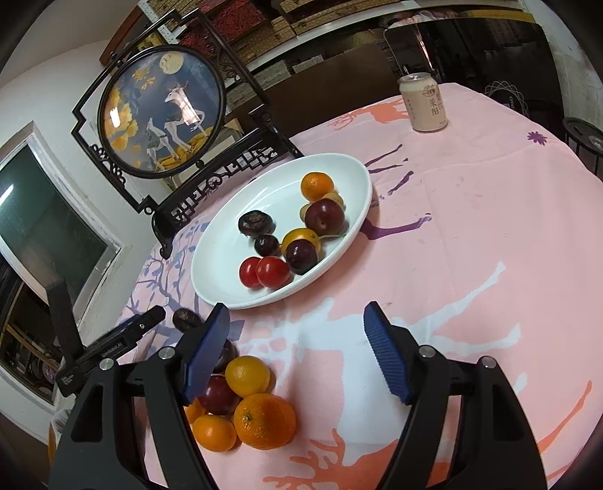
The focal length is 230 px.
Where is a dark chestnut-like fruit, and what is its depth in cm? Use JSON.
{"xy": [256, 222], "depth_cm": 29.3}
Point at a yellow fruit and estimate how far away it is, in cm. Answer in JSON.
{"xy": [247, 375], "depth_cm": 15.2}
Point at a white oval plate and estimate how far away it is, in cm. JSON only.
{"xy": [225, 264], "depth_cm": 30.7}
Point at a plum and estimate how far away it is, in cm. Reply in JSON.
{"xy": [218, 394], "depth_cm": 15.1}
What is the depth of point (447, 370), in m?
0.061
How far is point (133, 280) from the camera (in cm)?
110.7
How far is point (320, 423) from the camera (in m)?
0.127
